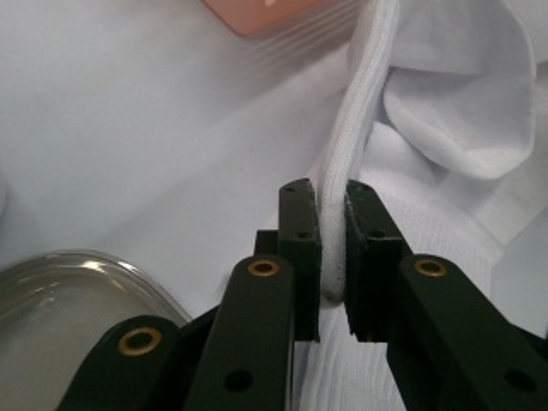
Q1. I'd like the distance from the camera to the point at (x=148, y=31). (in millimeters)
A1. The camera sees the point at (x=148, y=31) at a depth of 172 mm.

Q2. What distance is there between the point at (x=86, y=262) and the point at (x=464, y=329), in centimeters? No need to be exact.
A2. The vector from the point at (x=86, y=262) to the point at (x=464, y=329) has a length of 11 cm.

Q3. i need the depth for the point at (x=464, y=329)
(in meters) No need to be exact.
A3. Along the camera's viewing axis, the point at (x=464, y=329) is 0.06 m out.

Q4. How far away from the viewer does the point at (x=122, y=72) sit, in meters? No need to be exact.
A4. From where the picture was taken, the point at (x=122, y=72) is about 0.16 m away.

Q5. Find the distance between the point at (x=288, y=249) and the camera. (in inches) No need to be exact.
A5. Along the camera's viewing axis, the point at (x=288, y=249) is 3 in out.

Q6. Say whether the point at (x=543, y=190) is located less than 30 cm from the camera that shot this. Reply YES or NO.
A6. YES.

